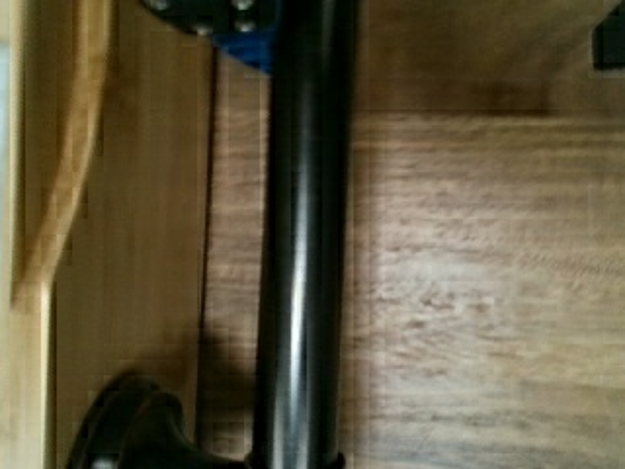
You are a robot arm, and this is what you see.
Prompt: Find the distance between the point at (186,303) and the camera.
Response: approximately 0.208m

Prompt: Where along the depth axis is the point at (241,108), counting from the camera?
Response: approximately 0.219m

Prompt: camera to the point at (442,268) distance pls
Response: approximately 0.206m

Prompt: distance camera the point at (444,169)
Response: approximately 0.206m

Prompt: Please tell me the depth of the point at (364,67) as seen from the camera.
Response: approximately 0.211m

Prompt: Let me check the distance from the point at (184,233) to the point at (444,169).
Response: approximately 0.091m

Prompt: What depth would a depth sensor at the camera report for the point at (350,383)?
Response: approximately 0.213m

Prompt: Where along the depth axis is the point at (184,233), counting from the camera?
Response: approximately 0.203m

